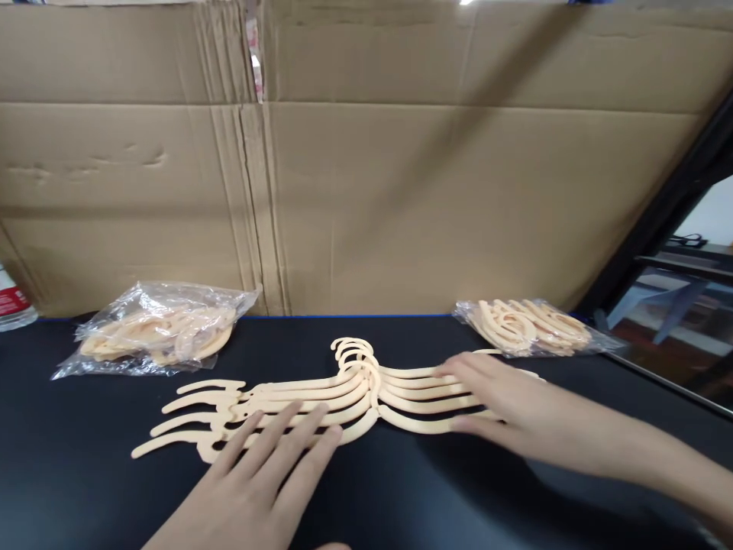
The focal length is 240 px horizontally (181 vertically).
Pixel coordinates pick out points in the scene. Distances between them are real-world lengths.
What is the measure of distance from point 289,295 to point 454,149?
15.31 inches

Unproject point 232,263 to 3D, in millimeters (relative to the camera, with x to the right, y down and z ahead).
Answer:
(-235, -26, 397)

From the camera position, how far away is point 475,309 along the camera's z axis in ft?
1.649

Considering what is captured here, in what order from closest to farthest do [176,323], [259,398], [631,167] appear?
[259,398] < [176,323] < [631,167]

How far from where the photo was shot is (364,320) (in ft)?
1.652

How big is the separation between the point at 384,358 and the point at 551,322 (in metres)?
0.281

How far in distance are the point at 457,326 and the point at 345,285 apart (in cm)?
23.2

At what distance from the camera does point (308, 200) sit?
1.157ft

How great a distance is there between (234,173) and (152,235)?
0.643 feet

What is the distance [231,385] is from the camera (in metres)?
0.273

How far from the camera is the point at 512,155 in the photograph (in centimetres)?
37.0

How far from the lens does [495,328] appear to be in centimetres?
42.2

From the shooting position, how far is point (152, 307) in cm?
32.0

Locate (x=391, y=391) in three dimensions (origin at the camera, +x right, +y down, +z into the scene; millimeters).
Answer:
(26, 176, 284)

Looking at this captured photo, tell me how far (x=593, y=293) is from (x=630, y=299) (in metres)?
1.747

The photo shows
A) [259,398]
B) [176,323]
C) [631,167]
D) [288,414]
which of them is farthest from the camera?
[631,167]

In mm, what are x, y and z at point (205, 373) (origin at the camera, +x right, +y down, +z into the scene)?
(-208, 169, 290)

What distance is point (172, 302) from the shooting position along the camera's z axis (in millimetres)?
386

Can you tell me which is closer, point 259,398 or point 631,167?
point 259,398

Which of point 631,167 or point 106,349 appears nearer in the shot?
point 106,349

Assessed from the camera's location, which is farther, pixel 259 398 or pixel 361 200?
pixel 361 200

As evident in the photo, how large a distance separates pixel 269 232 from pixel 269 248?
34 mm

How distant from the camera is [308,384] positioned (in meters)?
0.286
